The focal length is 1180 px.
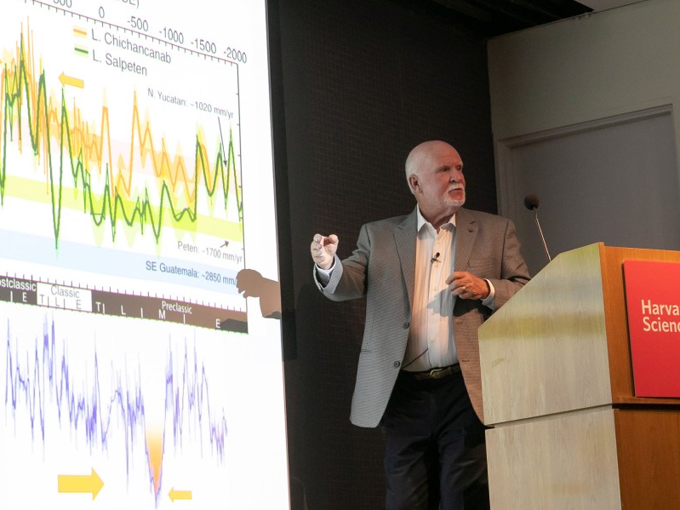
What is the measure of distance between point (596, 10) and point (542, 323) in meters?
3.15

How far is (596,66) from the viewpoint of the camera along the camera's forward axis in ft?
18.0

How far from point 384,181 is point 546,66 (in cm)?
121

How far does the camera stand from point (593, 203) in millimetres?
5505

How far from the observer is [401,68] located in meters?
5.15

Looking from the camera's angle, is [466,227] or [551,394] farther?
[466,227]

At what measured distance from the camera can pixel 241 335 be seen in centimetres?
392

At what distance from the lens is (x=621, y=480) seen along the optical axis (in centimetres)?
240

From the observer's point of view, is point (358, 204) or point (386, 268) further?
point (358, 204)

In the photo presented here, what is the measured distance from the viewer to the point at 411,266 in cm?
400

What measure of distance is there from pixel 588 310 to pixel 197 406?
5.14ft

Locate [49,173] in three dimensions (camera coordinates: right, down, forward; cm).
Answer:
(-85, -24, 341)

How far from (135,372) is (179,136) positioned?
812 millimetres

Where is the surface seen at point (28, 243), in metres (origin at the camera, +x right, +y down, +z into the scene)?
(-0.88, -0.03, 3.29)

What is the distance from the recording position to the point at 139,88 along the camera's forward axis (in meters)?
3.76

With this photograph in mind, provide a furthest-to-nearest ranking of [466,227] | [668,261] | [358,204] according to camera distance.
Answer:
[358,204] > [466,227] > [668,261]

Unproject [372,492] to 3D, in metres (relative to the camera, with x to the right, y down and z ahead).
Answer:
(0.12, 0.90, 4.51)

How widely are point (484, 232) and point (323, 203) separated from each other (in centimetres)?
80

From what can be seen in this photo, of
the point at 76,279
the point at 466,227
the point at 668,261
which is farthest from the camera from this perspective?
the point at 466,227

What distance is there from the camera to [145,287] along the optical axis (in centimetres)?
361

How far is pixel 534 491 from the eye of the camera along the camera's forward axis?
274 centimetres

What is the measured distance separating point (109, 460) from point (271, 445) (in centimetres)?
73

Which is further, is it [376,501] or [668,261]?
[376,501]
